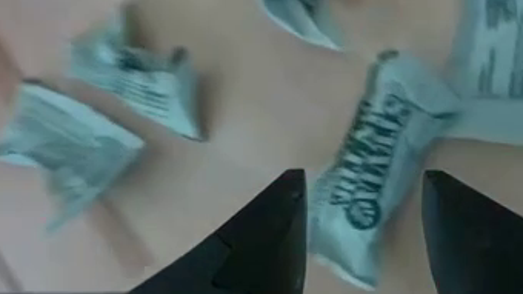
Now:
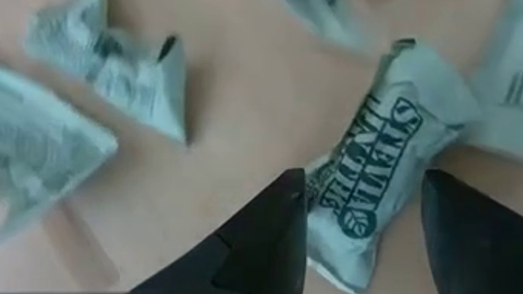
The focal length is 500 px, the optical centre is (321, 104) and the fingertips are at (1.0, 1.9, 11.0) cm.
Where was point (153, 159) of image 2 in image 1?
[174, 156]
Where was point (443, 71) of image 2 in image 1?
[423, 73]
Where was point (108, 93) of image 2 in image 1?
[133, 103]
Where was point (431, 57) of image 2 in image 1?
[412, 62]
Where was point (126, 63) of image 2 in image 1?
[145, 76]
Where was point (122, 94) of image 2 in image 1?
[143, 103]
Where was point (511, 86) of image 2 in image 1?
[481, 78]
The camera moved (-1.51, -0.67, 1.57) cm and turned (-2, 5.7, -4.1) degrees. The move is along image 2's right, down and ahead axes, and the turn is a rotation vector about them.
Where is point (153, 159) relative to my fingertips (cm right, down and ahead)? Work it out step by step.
Match in image 1: (174, 156)
Lens distortion: small
Without the rotation = (174, 156) rotated by (2, -5.7, 4.1) degrees = (116, 127)
Parallax in x = 116 − 153 = -37 px
Pixels from centre = 116 − 321 = -205 px
Depth = (focal length × move right − pixels from centre × move ahead) ÷ parallax = (500 × (-1.51) − (-205) × 1.57) ÷ (-37) = (-755 − (-321.85)) ÷ (-37) = -433.15 ÷ (-37) = 11.7 cm
Right of the camera = (x − centre x) × depth ÷ focal length = (153 − 321) × 11.7 ÷ 500 = -3.9 cm
Down from the camera = (y − centre y) × depth ÷ focal length = (159 − 104) × 11.7 ÷ 500 = 1.3 cm
From the fingertips = (right, down, depth) − fingertips = (-3.9, 1.3, 11.7) − (1.0, 1.9, 11.0) = (-4.9, -0.6, 0.7) cm
Would closing now pinch that exact spot? maybe
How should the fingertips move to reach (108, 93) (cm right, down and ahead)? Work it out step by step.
Match in image 1: (133, 103)
Lens distortion: small
Without the rotation = (133, 103) rotated by (2, -5.7, 4.1) degrees = (75, 69)
Parallax in x = 75 − 108 = -33 px
Pixels from centre = 75 − 321 = -246 px
Depth = (focal length × move right − pixels from centre × move ahead) ÷ parallax = (500 × (-1.51) − (-246) × 1.57) ÷ (-33) = (-755 − (-386.22)) ÷ (-33) = -368.78 ÷ (-33) = 11.2 cm
Right of the camera = (x − centre x) × depth ÷ focal length = (108 − 321) × 11.2 ÷ 500 = -4.8 cm
Down from the camera = (y − centre y) × depth ÷ focal length = (93 − 104) × 11.2 ÷ 500 = -0.2 cm
From the fingertips = (right, down, depth) − fingertips = (-4.8, -0.2, 11.2) − (1.0, 1.9, 11.0) = (-5.8, -2.1, 0.2) cm
Would closing now pinch that exact spot? no
